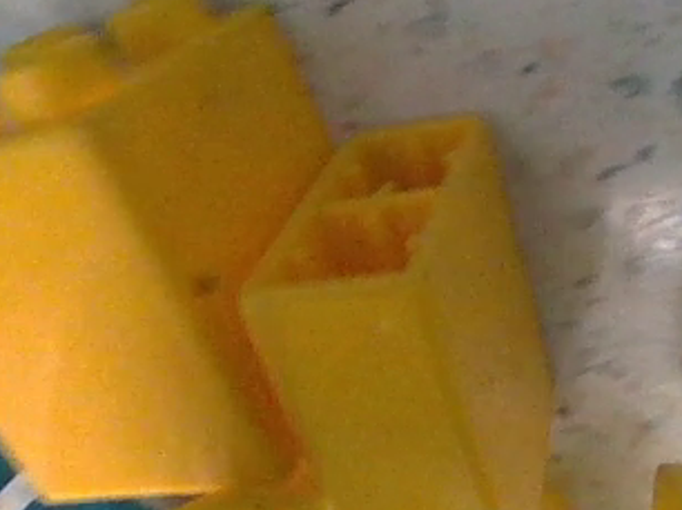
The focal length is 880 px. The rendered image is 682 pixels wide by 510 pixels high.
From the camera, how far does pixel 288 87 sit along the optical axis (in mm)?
93

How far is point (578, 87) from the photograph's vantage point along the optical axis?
0.276 ft

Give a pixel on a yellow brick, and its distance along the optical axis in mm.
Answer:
[400, 352], 73 mm

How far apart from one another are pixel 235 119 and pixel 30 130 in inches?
0.72

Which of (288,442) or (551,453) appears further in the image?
(551,453)

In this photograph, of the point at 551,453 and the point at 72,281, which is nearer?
the point at 72,281

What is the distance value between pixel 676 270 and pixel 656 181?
1.1cm

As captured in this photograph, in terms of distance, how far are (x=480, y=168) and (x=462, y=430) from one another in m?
0.03

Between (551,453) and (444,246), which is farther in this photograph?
(551,453)

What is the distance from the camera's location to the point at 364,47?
9.1 cm

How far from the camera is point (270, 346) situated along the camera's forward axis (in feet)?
0.25

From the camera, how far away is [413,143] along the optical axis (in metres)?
0.09

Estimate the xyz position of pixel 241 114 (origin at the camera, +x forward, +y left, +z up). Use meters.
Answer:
(0.087, 0.009, 0.014)

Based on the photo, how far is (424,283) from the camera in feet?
0.23

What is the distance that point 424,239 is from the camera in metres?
0.07

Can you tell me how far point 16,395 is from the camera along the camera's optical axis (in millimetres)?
93

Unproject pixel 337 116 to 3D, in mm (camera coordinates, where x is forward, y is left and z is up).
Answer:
(97, 0, 15)
